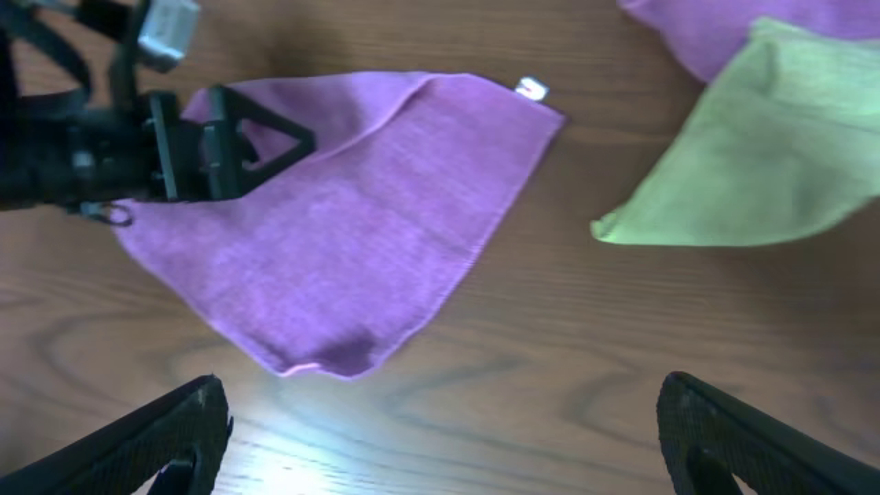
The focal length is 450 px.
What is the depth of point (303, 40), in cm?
41.9
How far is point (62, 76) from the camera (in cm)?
43.5
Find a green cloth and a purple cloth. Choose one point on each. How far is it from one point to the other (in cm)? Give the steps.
Green cloth: pixel (765, 172), depth ~ 33.2 cm
Purple cloth: pixel (704, 26), depth ~ 35.9 cm
Difference in the image plane ~ 12.6 cm
Depth difference = 35.9 - 33.2 = 2.7 cm
Total distance = sqrt(difference in the image plane**2 + depth difference**2) = sqrt(12.6**2 + 2.7**2) = 12.9 cm
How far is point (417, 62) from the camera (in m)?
0.403
